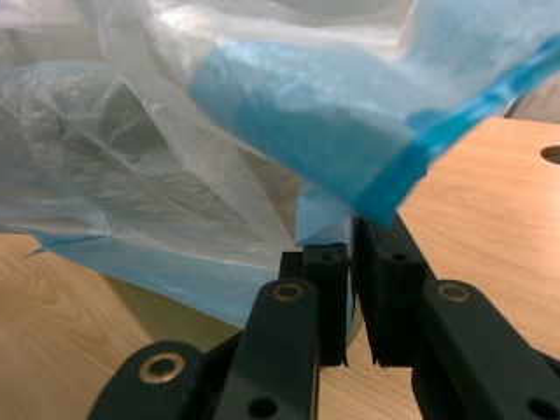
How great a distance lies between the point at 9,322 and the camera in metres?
0.331

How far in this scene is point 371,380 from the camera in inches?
9.05

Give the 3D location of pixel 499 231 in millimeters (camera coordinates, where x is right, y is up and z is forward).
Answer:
(191, -19, 314)

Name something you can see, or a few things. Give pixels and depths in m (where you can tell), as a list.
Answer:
- blue hem (329, 112)
- table (557, 244): 0.290 m

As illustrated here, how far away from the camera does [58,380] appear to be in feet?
0.897

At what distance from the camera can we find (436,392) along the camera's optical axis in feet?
0.203

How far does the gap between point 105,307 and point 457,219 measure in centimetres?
31.3

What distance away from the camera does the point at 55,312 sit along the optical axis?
0.331 m

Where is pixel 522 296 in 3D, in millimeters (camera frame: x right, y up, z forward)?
(174, -62, 257)

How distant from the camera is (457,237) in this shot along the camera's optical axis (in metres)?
0.318

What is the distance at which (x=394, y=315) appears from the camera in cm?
7.3

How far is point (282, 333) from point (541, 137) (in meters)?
0.502

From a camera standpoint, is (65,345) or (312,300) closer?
(312,300)

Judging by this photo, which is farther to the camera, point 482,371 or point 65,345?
point 65,345

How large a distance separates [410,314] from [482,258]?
0.855ft

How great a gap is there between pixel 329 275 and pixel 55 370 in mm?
282

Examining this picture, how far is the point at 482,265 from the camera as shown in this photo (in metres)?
0.288

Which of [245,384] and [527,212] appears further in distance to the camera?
[527,212]
